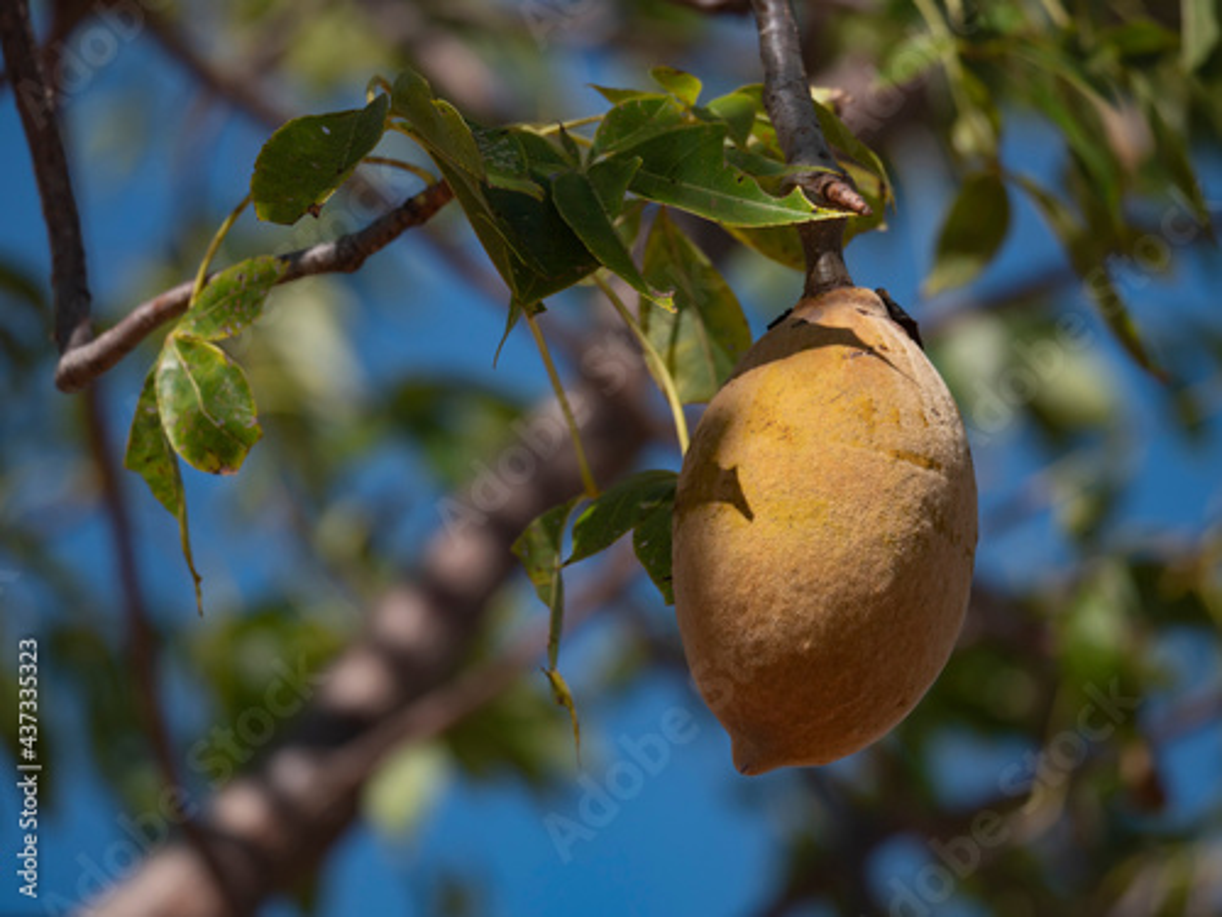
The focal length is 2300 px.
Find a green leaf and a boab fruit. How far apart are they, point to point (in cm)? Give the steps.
Green leaf: pixel (160, 470), depth ~ 73.0 cm
Boab fruit: pixel (822, 534), depth ~ 66.3 cm
Difference in the image plane ~ 20.5 cm
Depth difference = 73.0 - 66.3 = 6.7 cm
Total distance = sqrt(difference in the image plane**2 + depth difference**2) = sqrt(20.5**2 + 6.7**2) = 21.6 cm
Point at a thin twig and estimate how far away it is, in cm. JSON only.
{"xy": [296, 270], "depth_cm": 71.9}
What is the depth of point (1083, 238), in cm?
95.4
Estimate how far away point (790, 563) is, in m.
0.665
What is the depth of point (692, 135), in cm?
71.0
